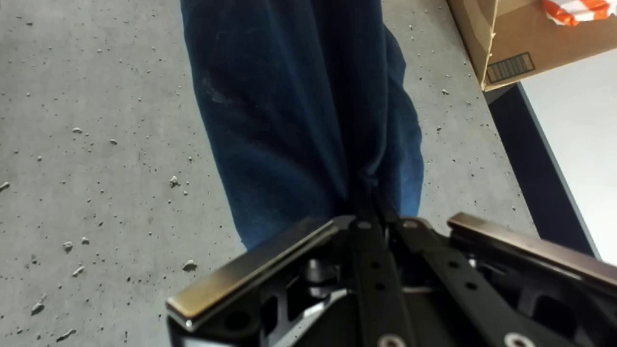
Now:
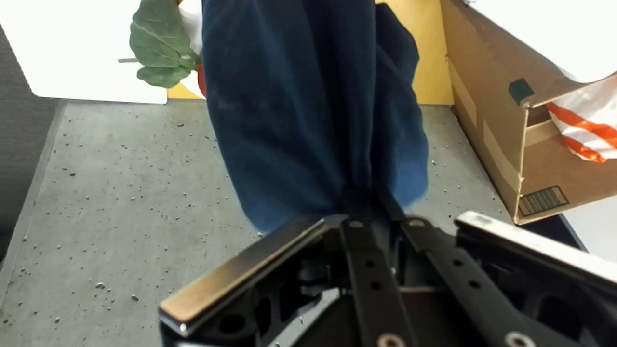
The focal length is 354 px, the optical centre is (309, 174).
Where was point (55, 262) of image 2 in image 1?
[25, 111]
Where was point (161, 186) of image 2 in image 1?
[127, 40]
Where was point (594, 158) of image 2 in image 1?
[567, 21]
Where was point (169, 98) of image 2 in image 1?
out of view
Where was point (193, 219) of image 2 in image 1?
[163, 74]
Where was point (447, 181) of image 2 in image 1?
[422, 45]
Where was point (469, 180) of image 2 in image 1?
[444, 46]
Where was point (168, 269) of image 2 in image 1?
[144, 119]
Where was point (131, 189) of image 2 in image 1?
[94, 42]
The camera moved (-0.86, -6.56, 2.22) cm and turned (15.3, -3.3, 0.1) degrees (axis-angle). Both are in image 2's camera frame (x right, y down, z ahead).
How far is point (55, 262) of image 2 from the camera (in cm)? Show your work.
Match in image 1: (25, 111)
Lens distortion: small
With the camera's turn undone = (25, 111) rotated by (-15.3, 3.3, -0.1) degrees = (60, 207)
Disparity in y = 207 - 262 = -55 px
Pixels from centre = 207 - 174 = 33 px
Depth = (focal length · move down - pixels from centre · move ahead) / disparity = (354 · (-6.56) - 33 · 2.22) / (-55) = (-2322.24 - 73.26) / (-55) = -2395.5 / (-55) = 43.6 cm
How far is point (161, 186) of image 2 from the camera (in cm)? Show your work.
Match in image 1: (127, 40)
Lens distortion: small
With the camera's turn undone = (127, 40) rotated by (-15.3, 3.3, -0.1) degrees = (162, 143)
Disparity in y = 143 - 186 = -43 px
Pixels from centre = 143 - 174 = -31 px
Depth = (focal length · move down - pixels from centre · move ahead) / disparity = (354 · (-6.56) - (-31) · 2.22) / (-43) = (-2322.24 - (-68.82)) / (-43) = -2253.42 / (-43) = 52.4 cm
